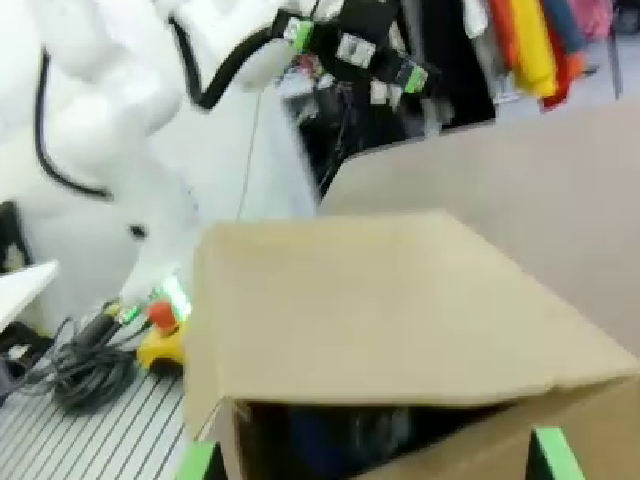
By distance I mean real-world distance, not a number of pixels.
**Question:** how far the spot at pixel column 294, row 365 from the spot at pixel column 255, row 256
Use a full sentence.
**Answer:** The spot at pixel column 255, row 256 lies at a distance from the spot at pixel column 294, row 365 of about 0.132m.

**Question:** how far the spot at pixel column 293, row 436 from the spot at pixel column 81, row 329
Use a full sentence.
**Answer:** The spot at pixel column 81, row 329 lies at a distance from the spot at pixel column 293, row 436 of about 0.809m.

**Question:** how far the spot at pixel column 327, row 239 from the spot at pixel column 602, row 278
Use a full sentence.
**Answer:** The spot at pixel column 602, row 278 lies at a distance from the spot at pixel column 327, row 239 of about 0.236m.

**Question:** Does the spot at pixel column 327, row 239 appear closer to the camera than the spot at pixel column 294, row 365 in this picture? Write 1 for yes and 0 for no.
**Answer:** 0

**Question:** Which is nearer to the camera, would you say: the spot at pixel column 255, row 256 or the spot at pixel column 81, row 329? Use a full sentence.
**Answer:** Of the spot at pixel column 255, row 256 and the spot at pixel column 81, row 329, the shallower in depth is the spot at pixel column 255, row 256.

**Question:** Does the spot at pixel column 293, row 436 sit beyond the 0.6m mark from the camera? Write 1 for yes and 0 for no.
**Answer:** 0

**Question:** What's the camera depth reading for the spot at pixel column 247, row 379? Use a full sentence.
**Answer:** The camera's distance to the spot at pixel column 247, row 379 comes out to 0.217m.

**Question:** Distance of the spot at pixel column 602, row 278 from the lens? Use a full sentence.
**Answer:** The range from the camera to the spot at pixel column 602, row 278 is 0.432m.

